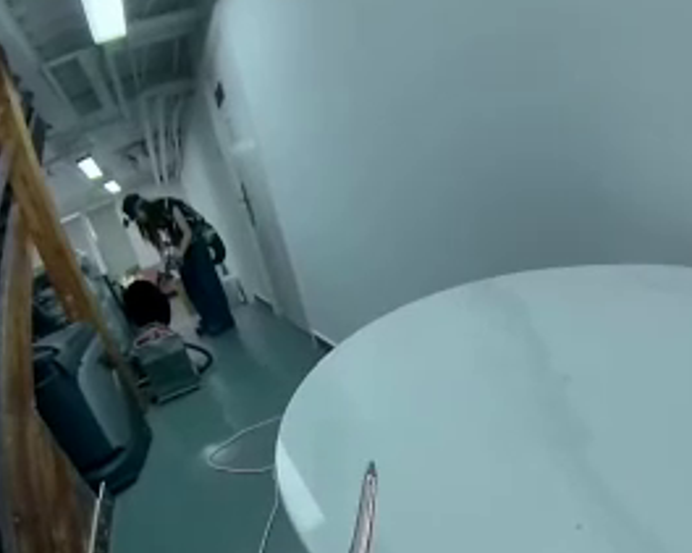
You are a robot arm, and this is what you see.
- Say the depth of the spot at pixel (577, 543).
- 0.14 m
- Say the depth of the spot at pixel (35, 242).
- 1.91 m
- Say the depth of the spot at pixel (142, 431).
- 1.83 m
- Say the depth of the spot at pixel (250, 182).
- 2.94 m
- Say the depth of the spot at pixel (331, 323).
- 2.31 m
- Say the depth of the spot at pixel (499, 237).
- 0.92 m
